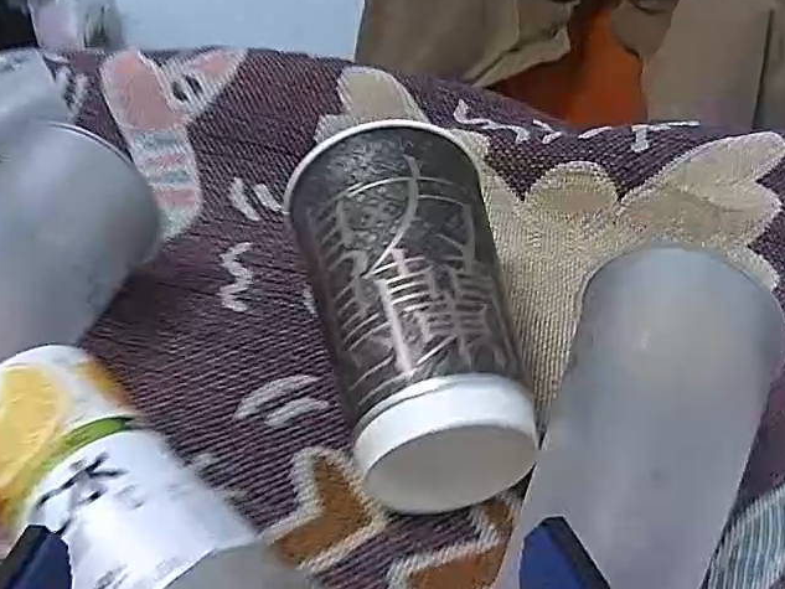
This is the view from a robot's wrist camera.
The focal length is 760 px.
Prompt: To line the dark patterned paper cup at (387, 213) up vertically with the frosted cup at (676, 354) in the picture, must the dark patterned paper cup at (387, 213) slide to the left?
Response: no

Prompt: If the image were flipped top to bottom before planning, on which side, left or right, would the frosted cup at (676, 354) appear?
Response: right

